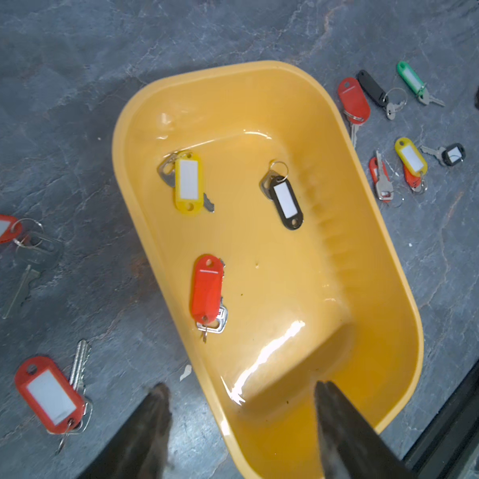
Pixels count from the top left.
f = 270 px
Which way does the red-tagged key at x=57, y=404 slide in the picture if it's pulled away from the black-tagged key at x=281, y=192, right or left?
left
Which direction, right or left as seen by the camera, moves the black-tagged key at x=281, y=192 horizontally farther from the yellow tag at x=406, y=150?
left
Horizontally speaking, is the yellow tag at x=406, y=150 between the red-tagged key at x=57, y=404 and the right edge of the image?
yes
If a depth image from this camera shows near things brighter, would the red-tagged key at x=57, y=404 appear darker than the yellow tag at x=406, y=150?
no
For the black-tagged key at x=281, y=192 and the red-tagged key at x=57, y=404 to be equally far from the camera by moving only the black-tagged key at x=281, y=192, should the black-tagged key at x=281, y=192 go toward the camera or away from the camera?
toward the camera
